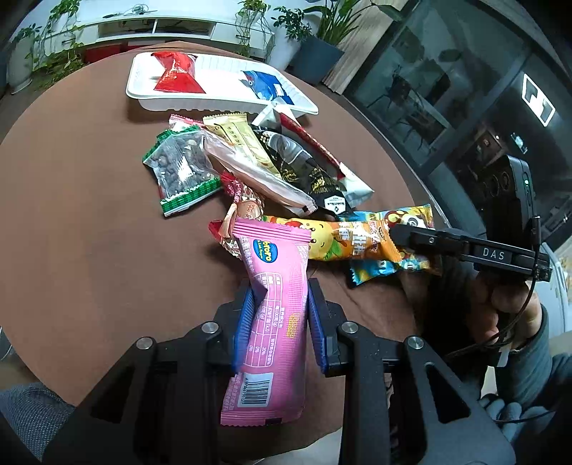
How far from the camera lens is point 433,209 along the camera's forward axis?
2.03 m

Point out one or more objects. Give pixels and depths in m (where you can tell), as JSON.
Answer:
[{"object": "low white shelf", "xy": [157, 26]}, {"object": "green-edged nut bag", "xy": [182, 168], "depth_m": 0.166}, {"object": "pink snack packet", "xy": [275, 315], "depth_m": 0.099}, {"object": "white tray", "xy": [229, 104], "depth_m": 0.245}, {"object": "gold bar", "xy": [235, 139]}, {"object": "black packet", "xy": [304, 168]}]

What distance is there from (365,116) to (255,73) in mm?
2671

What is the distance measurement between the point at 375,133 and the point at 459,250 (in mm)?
2623

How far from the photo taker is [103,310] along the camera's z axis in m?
0.10

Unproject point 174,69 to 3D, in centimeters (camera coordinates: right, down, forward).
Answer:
(-14.3, -21.6, 21.8)

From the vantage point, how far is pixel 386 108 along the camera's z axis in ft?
7.98

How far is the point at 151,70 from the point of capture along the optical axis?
258 millimetres

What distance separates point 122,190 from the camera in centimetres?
14.9

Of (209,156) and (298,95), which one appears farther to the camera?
(298,95)

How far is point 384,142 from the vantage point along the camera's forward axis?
90.90 inches

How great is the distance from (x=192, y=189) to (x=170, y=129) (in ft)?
0.29

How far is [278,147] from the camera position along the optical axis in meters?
0.22

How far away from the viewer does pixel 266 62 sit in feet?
5.84

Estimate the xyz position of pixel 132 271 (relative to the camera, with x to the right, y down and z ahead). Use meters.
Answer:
(-0.099, 0.028, 0.123)

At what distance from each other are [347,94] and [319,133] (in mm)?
2920

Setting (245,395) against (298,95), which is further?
(298,95)

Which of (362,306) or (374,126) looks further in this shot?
(374,126)
